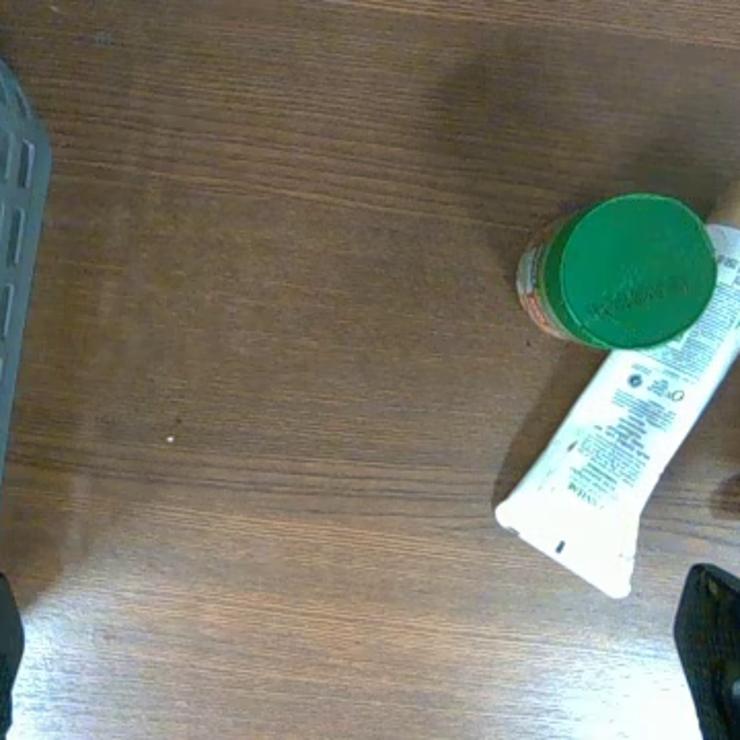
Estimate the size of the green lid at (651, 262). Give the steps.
True span ≈ 6.9 cm
Edges: (555, 311), (707, 235)
Span in pixels = √((707 - 555)² + (311 - 235)²) = 170 px
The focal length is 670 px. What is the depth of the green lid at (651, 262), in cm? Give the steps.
Distance = focal length × true span / span in pixels = 670 × 6.9 / 170 = 27.2 cm
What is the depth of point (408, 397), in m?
0.369
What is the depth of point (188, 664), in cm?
38.7
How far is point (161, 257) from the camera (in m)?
0.364
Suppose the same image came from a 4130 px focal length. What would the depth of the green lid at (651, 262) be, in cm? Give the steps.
Distance = focal length × true span / span in pixels = 4130 × 6.9 / 170 = 167.6 cm
